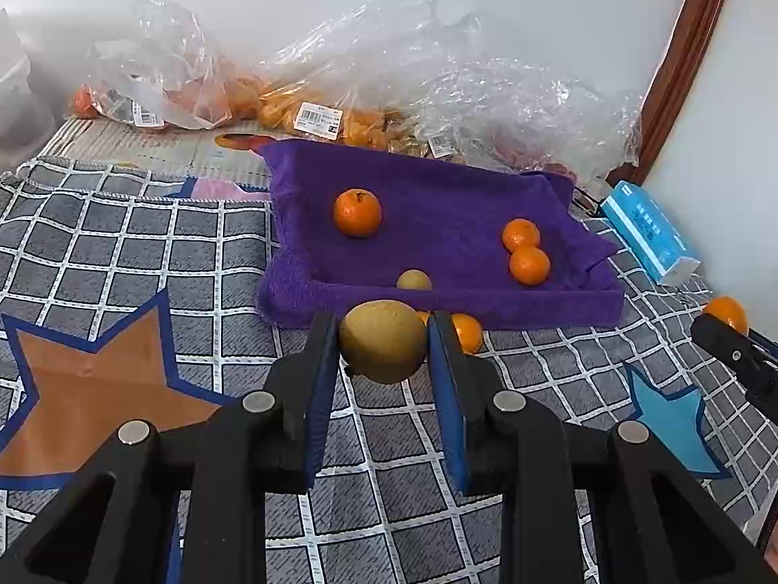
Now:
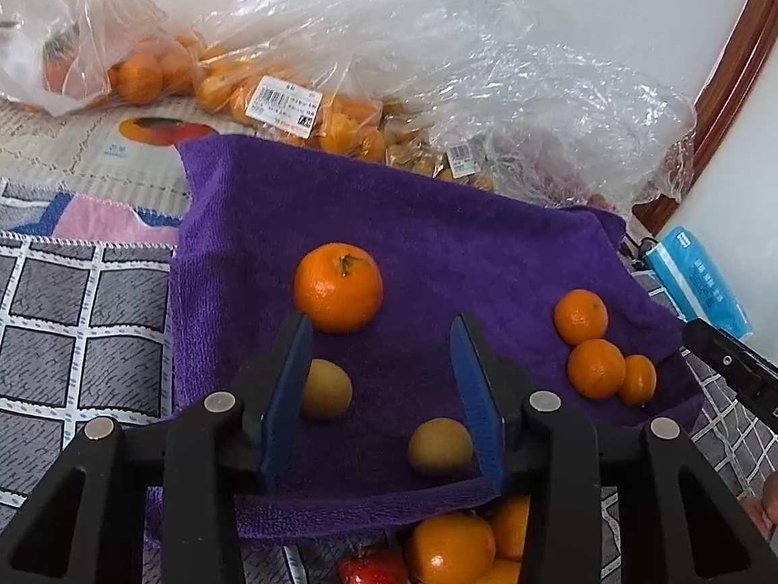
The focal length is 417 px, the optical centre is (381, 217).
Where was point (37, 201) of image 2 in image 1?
[175, 182]
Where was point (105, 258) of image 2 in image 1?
[226, 207]
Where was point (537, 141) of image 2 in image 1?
[492, 127]
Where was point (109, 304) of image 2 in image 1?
[233, 226]
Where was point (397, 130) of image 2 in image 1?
[395, 130]
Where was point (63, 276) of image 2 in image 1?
[203, 216]
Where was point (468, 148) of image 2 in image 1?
[444, 137]
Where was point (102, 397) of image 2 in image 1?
[236, 263]
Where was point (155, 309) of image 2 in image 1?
[260, 226]
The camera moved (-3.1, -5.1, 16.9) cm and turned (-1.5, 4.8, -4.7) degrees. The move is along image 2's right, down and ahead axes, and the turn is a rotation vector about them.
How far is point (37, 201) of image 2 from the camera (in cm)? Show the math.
In image 1: (175, 182)
Lens distortion: too large to triangulate
Depth ≈ 17.0 cm
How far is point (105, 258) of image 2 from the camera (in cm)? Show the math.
In image 1: (226, 207)
Lens distortion: too large to triangulate
Depth ≈ 17.1 cm
